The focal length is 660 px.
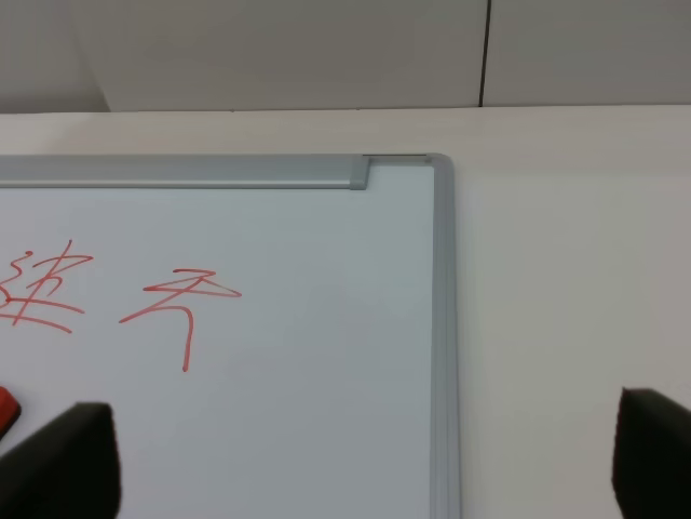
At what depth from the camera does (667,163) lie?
575 mm

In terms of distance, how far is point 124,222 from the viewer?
0.56m

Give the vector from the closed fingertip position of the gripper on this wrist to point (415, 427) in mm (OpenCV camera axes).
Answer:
(39, 74, 291)

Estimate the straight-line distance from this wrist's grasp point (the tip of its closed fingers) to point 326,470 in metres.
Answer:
0.29

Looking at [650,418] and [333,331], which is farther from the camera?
[333,331]

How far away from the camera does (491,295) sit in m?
0.48

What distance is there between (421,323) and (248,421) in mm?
137

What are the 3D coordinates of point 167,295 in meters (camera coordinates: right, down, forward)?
(-0.138, 0.027, 0.504)

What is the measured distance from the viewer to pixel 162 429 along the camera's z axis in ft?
1.39

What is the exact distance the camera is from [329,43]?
2.066 ft

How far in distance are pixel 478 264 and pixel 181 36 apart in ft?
1.19

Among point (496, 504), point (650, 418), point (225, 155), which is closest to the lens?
point (650, 418)

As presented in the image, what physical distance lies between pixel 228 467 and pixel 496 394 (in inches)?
6.86

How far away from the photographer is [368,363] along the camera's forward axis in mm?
447

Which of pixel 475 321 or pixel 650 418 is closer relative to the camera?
pixel 650 418

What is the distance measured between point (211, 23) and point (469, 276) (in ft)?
1.14

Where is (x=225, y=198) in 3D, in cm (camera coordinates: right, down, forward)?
(-10.8, -5.4, 57.7)

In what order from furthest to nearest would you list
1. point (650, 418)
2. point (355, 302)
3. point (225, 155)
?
point (225, 155)
point (355, 302)
point (650, 418)

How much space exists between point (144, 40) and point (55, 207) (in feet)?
0.61

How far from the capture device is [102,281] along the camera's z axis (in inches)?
20.41

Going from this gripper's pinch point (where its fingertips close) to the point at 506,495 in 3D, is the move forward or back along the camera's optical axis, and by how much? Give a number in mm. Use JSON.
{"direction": "forward", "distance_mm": 259}

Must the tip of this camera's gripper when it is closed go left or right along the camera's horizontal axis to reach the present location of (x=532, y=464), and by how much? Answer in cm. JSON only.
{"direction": "right", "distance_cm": 10.6}

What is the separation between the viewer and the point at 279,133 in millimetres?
656

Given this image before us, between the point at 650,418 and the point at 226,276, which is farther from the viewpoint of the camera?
the point at 226,276

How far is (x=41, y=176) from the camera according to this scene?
24.21 inches

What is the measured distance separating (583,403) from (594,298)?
0.09 m

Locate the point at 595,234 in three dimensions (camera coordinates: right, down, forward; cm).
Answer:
(19.4, -2.1, 52.1)
